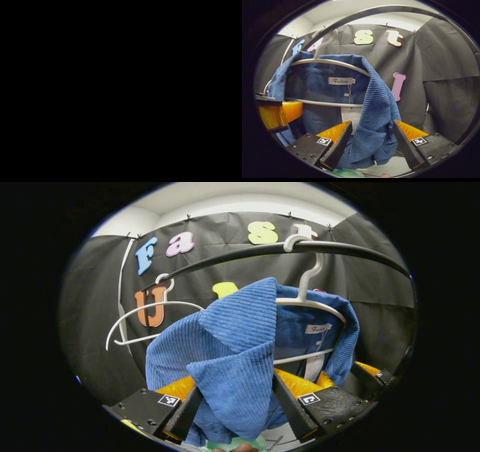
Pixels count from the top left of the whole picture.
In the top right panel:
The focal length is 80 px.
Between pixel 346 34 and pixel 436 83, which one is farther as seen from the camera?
pixel 346 34

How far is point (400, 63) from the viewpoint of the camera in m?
0.598

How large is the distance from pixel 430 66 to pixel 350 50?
72.5 cm

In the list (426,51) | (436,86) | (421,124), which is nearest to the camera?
(436,86)

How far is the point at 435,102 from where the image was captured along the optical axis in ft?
1.380

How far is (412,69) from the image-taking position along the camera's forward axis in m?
0.602

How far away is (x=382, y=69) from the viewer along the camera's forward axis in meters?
0.616

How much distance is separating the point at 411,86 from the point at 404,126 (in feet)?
2.117

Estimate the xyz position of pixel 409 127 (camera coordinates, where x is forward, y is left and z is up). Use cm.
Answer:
(9.5, -7.6, -7.2)

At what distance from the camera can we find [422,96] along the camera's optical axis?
1.859 ft

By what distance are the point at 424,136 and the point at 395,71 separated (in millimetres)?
631

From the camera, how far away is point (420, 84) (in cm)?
57.6

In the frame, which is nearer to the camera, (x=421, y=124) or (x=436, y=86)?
(x=436, y=86)

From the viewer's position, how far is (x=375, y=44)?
23.83 inches

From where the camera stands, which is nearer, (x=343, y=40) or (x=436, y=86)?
(x=436, y=86)

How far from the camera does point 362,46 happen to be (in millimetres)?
608

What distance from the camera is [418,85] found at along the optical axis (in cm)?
58.6

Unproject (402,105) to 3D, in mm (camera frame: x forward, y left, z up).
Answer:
(629, -372, -173)

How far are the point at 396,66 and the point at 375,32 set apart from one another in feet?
1.558

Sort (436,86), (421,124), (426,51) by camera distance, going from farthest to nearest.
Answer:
(421,124) > (426,51) > (436,86)

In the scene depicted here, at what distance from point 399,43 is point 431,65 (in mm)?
384

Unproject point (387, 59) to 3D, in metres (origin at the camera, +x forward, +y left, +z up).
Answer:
(0.606, -0.226, 0.296)

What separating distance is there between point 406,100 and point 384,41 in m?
0.652
